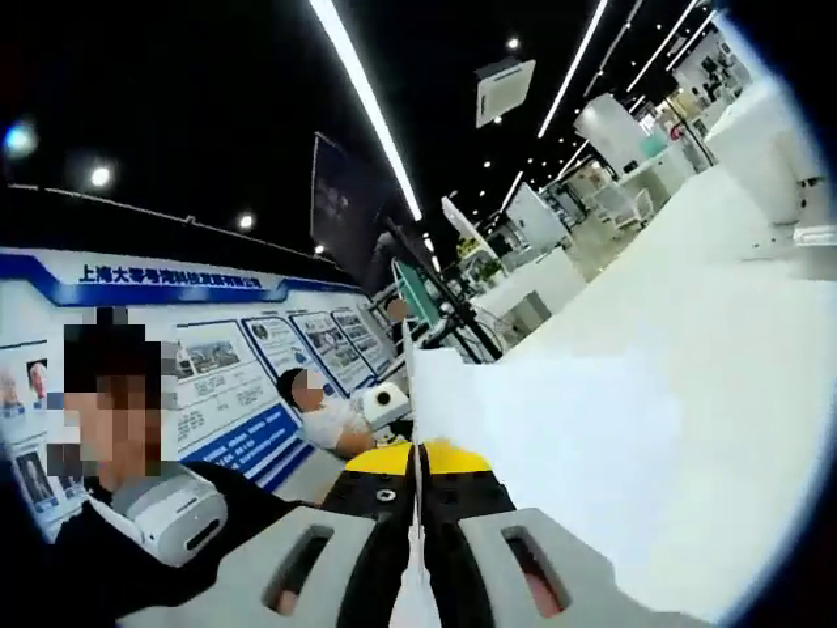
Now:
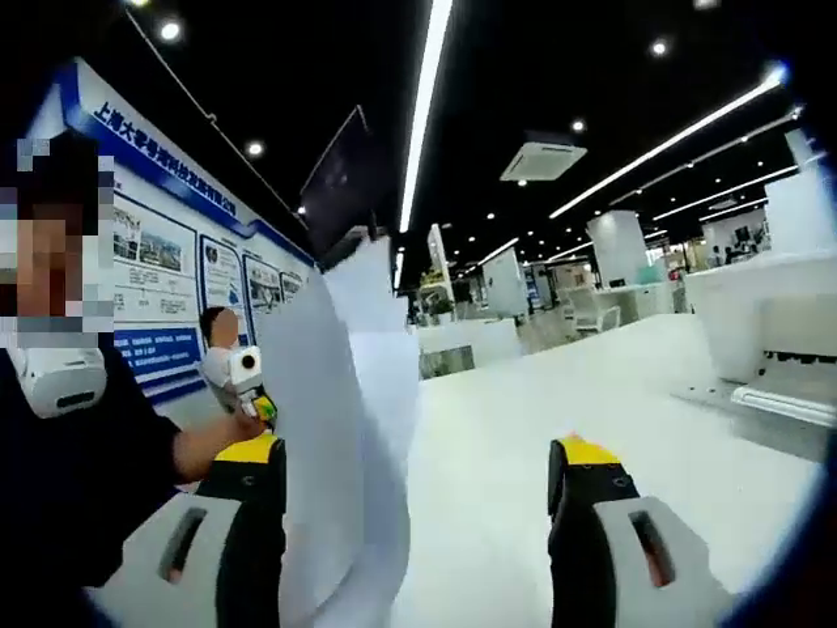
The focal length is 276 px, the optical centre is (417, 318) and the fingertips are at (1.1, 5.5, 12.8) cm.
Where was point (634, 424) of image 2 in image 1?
[725, 302]
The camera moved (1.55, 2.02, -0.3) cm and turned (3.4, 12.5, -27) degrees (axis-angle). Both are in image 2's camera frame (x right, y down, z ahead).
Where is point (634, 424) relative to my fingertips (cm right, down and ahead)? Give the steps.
Match in image 1: (725, 302)
Lens distortion: too large to triangulate
Depth by eye ≈ 20.9 cm
Right of the camera ≈ 23.1 cm
Down from the camera ≈ 11.3 cm
From the fingertips = (right, down, depth) - fingertips = (23.1, 11.3, 20.9) - (1.1, 5.5, 12.8) = (22.0, 5.8, 8.1) cm
Between the fingers? no
